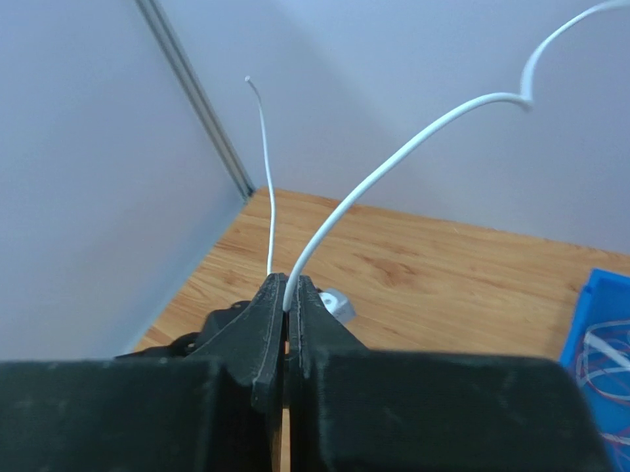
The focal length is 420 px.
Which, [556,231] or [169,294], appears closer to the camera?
[556,231]

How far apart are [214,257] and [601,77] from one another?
760 millimetres

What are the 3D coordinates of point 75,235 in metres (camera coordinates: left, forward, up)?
(0.446, 0.755, 0.001)

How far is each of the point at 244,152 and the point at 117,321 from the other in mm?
480

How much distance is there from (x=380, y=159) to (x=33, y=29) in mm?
621

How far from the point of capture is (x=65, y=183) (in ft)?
2.370

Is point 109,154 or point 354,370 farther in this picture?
point 109,154

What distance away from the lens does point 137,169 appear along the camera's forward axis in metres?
0.834

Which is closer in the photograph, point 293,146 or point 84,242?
point 84,242

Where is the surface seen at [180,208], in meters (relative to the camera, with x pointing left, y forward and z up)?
(0.306, 0.946, 0.062)

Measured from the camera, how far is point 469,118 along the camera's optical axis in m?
0.652

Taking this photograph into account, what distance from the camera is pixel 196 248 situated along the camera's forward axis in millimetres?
1005

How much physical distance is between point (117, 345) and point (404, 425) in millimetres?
973

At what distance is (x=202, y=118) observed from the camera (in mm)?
942

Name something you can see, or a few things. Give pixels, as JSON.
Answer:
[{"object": "white cable", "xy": [384, 163]}]

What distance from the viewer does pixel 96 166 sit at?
0.764 meters

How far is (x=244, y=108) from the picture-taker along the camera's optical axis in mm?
887

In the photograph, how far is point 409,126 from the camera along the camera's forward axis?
71.7 cm
